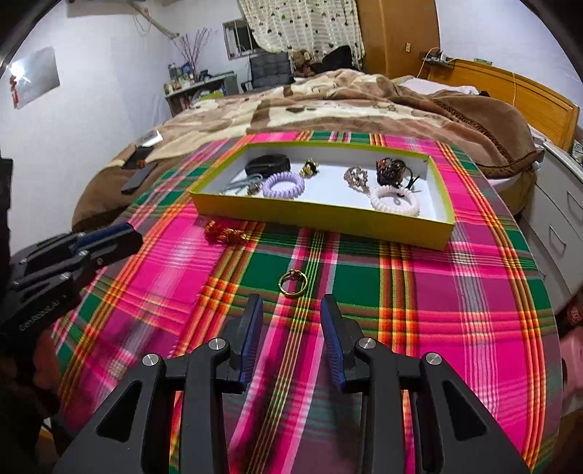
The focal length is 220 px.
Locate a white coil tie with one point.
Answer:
[394,201]

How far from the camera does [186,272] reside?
0.20 m

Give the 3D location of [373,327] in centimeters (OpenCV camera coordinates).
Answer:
(5.8, 5.8, 14.2)

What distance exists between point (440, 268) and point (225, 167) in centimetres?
29.2

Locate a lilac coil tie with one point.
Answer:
(283, 185)

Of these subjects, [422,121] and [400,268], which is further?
[422,121]

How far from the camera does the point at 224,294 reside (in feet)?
0.58

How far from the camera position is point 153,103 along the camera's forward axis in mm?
1644

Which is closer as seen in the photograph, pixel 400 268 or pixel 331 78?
pixel 400 268

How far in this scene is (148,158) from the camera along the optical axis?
0.66m

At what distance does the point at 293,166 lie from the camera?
1.026ft

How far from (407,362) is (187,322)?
0.16 meters

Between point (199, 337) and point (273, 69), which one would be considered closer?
point (199, 337)

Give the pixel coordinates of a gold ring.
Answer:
(292,283)

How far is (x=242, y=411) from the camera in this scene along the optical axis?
11.0 cm

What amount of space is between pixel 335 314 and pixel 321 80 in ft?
4.88

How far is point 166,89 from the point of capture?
176.9 centimetres

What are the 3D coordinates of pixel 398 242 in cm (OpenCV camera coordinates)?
(10.0, -0.2, 19.0)

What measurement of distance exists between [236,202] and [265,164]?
0.10 m

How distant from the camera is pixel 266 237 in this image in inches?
8.63

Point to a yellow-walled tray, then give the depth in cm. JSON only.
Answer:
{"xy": [321, 219], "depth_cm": 20.3}
